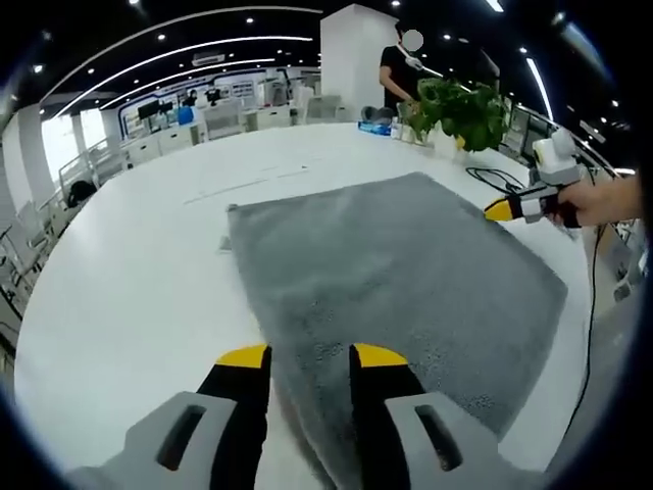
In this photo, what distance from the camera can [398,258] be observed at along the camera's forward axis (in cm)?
21.7

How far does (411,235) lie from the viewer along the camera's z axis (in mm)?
249

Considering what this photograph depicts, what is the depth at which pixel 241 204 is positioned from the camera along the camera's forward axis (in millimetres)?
301

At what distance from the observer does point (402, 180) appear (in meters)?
0.381

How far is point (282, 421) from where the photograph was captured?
0.103m

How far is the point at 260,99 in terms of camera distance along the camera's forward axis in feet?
9.288

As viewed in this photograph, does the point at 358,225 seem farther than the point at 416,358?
Yes

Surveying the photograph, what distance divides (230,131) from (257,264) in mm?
2580

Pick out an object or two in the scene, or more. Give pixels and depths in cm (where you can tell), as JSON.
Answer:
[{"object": "small blue pack", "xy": [374, 126], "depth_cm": 76.8}, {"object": "potted green plant", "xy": [463, 107], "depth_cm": 42.8}, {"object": "white table", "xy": [132, 286]}, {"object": "grey towel", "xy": [399, 272], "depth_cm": 20.3}]

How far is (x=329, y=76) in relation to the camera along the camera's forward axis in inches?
111.40

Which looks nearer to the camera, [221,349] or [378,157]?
[221,349]

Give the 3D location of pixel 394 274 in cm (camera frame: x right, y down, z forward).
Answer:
(7.3, 2.5, 20.1)

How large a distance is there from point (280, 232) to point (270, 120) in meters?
2.541

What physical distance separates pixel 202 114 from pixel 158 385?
2.789 m

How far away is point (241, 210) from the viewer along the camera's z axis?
28.5 centimetres

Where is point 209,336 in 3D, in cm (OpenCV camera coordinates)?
(-8.8, 7.1, 14.7)

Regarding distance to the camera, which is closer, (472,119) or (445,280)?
(445,280)

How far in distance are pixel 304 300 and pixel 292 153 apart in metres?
0.433
